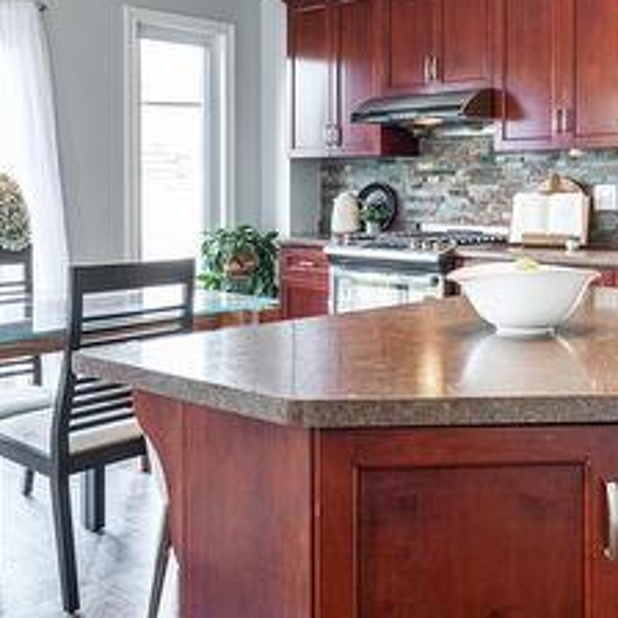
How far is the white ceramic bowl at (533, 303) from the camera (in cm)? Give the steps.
Edge pixels: (454, 282), (597, 272)
Actual size ~ 28.8 cm
Size in pixels = sqrt((597 - 454)**2 + (282 - 272)**2) = 143 px
Focal length ~ 930 px
Distance = focal length * actual size / size in pixels = 930 * 28.8 / 143 = 187.3 cm
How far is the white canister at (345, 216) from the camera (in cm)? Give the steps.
Edge pixels: (345, 190), (345, 236)
Actual size ~ 27.2 cm
Size in pixels = 236 - 190 = 46 px
Distance = focal length * actual size / size in pixels = 930 * 27.2 / 46 = 549.9 cm
